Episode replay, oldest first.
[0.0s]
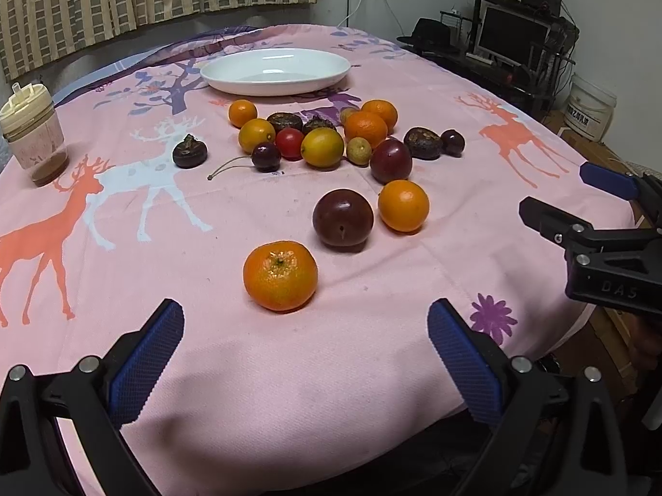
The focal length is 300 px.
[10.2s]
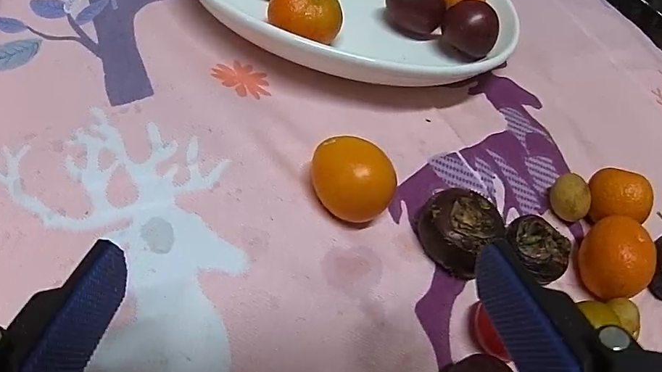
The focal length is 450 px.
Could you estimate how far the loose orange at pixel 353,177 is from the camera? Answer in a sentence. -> The range from the camera to the loose orange at pixel 353,177 is 17.8 cm.
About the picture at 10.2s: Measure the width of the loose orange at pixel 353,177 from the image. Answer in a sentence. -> The real width of the loose orange at pixel 353,177 is roughly 3.9 cm.
